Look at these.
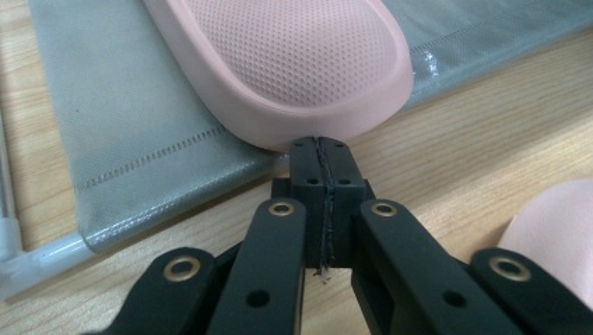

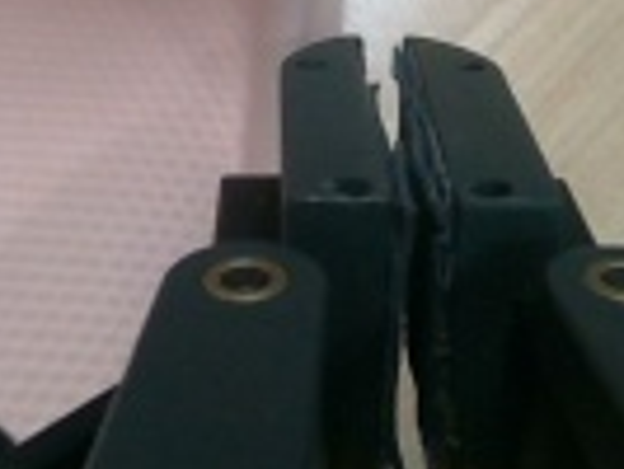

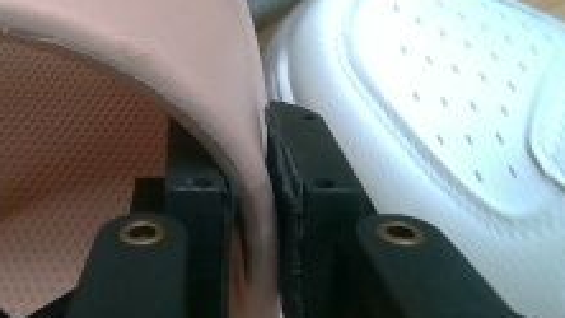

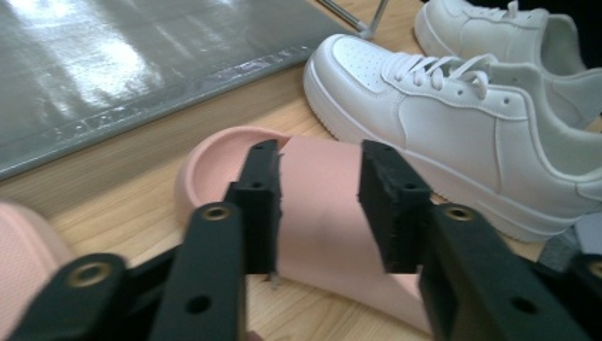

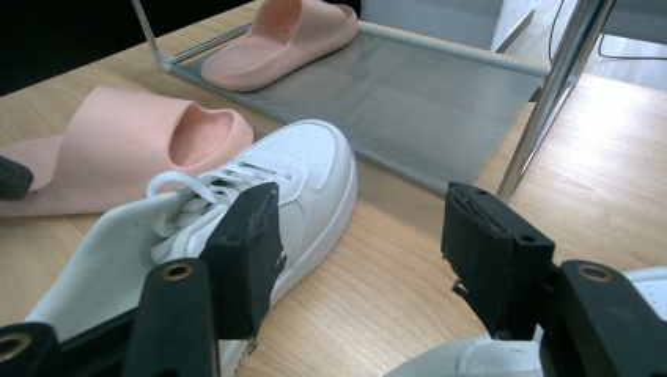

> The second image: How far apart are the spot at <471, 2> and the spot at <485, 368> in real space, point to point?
Roughly 8.9 cm
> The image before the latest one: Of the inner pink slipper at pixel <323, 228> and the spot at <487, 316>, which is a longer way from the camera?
The inner pink slipper at pixel <323, 228>
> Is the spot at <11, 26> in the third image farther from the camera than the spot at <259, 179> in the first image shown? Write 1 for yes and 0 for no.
0
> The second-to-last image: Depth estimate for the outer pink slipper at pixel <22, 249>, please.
Roughly 16.4 cm
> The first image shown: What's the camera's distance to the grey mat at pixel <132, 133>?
Roughly 13.3 cm
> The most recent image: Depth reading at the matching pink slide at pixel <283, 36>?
Roughly 47.6 cm
